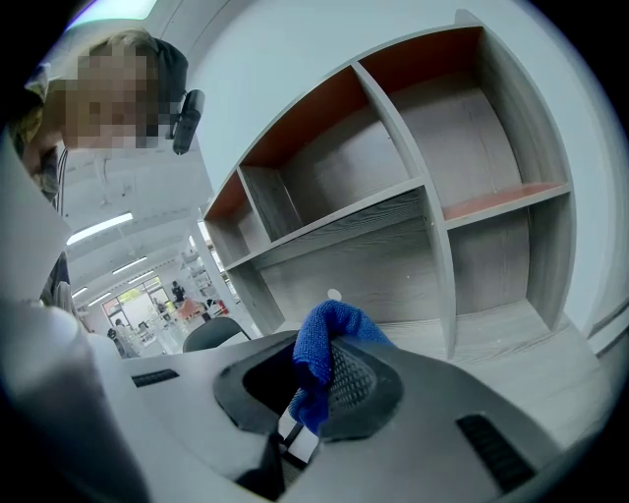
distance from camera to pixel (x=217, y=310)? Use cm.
348.6
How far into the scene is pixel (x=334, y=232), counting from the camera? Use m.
0.365
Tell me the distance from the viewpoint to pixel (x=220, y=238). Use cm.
51.1
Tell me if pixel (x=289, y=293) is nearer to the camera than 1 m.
yes
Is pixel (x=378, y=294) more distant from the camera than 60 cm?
no
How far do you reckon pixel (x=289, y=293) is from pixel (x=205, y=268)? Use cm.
370.3
